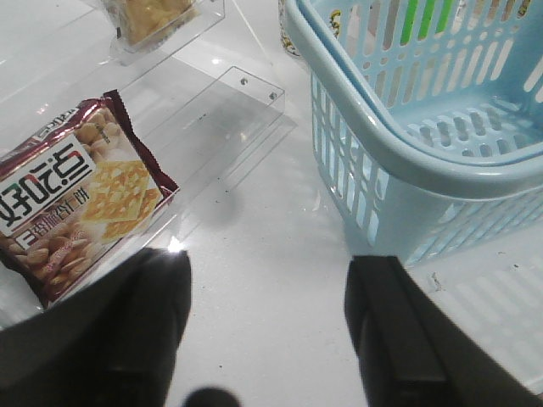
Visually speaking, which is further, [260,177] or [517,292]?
[260,177]

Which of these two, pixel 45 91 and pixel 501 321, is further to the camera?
pixel 45 91

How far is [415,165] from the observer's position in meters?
0.211

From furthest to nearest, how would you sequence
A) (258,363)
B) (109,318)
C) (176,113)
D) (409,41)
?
(176,113)
(409,41)
(258,363)
(109,318)

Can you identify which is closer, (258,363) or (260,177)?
(258,363)

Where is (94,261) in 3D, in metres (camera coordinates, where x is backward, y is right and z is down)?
(-0.356, -0.151, 0.065)

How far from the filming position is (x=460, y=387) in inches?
2.66

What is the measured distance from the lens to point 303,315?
13.88 inches

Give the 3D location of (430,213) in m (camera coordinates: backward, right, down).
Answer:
(-0.268, 0.102, 0.018)

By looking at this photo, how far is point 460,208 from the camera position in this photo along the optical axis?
267 millimetres

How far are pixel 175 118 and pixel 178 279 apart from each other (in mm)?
415

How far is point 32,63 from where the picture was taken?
562 mm

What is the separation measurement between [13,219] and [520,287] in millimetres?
408

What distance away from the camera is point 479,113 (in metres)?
0.483

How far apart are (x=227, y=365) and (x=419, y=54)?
339mm

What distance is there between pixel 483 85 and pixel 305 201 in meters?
0.256

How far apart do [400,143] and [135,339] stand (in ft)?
0.563

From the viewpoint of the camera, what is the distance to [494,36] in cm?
43.3

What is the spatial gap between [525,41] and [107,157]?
1.427 ft

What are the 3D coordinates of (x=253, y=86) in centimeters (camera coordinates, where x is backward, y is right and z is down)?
(-53.0, -2.4, -12.6)

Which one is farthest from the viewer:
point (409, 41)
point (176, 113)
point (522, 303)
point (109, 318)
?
point (176, 113)

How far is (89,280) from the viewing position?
361mm

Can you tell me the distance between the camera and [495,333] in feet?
1.119
